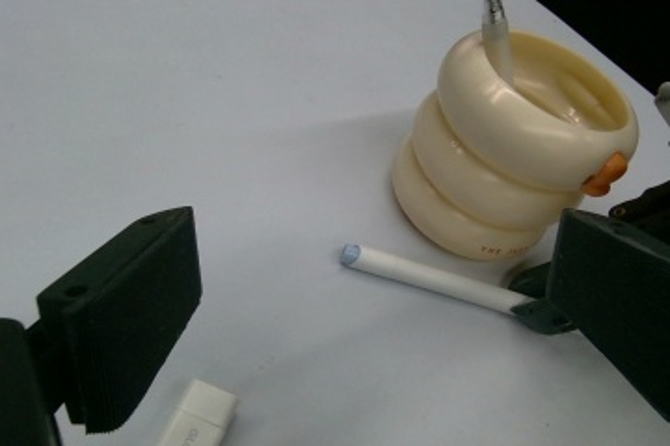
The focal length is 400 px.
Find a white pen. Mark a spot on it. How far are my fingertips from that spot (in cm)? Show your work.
Where the fingertips would meet: pixel (384, 246), depth ≈ 11.2 cm
White pen: pixel (360, 257), depth ≈ 21.0 cm
Forward = object depth − fingertip depth = 21.0 − 11.2 = 9.8 cm
Right of the fingertips ≈ -0.3 cm
Down from the fingertips ≈ 1.2 cm
Distance = √(forward² + right² + down²) = √(9.8² + (-0.3)² + 1.2²) = 9.9 cm
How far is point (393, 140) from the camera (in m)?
0.289
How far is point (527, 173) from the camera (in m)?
0.177
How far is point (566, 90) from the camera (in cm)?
22.8
